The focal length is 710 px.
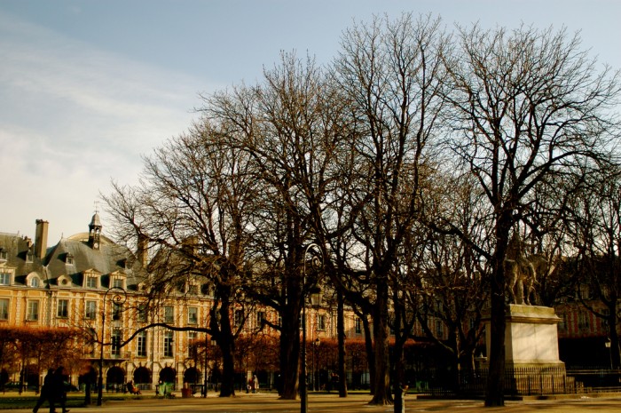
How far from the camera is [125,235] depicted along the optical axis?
35.6 m

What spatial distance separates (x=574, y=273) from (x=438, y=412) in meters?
21.5

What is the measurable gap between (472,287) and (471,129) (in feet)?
26.3

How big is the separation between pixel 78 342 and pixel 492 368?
50191 millimetres

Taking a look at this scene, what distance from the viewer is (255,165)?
29.7 meters

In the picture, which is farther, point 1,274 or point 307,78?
point 1,274

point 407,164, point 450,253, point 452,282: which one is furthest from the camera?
point 450,253

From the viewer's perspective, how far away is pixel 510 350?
28.6m

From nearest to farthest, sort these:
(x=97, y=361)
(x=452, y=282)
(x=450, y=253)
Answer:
(x=452, y=282), (x=450, y=253), (x=97, y=361)

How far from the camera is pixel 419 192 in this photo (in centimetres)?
2492

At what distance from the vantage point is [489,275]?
30.6 m

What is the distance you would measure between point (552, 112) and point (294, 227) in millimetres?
10844

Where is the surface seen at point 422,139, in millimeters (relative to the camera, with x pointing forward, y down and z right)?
(28781, -2712, 4574)

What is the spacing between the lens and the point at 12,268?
76.5 meters

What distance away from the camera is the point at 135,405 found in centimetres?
3388

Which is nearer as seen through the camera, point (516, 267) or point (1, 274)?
point (516, 267)

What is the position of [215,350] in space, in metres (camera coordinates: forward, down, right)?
(66.31, 13.50, -8.96)

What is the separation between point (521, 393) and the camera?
90.1 ft

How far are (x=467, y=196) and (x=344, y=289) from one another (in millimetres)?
8592

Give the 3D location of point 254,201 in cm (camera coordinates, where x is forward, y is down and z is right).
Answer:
(2820, -21, -225)

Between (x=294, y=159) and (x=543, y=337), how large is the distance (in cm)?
1281

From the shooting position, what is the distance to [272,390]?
66.5m

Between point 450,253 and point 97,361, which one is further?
point 97,361
